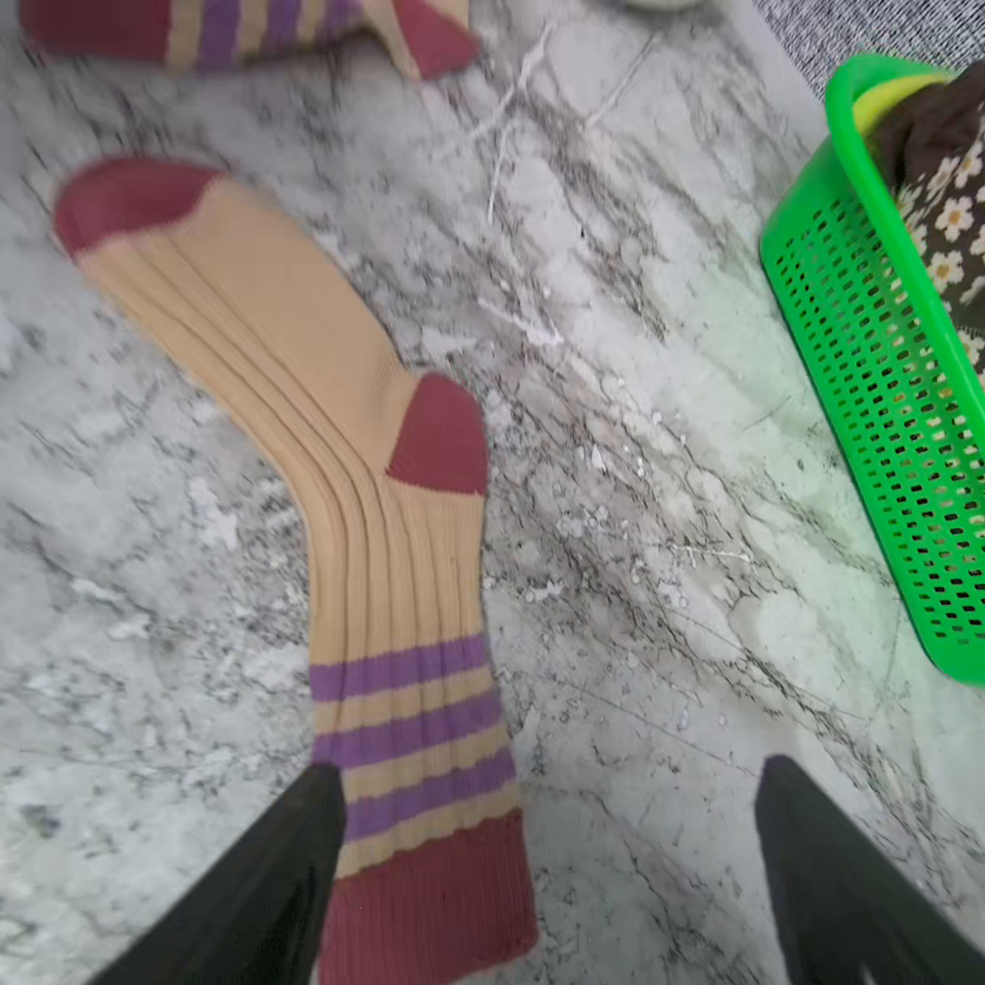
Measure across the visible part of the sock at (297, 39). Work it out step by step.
Physical size ≈ 19.2 cm
Edges: (31, 39), (473, 39)
Apparent size = 473 - 31 = 442 px
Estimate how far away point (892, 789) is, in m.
0.307
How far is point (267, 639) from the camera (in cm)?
19.3
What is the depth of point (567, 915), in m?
0.213
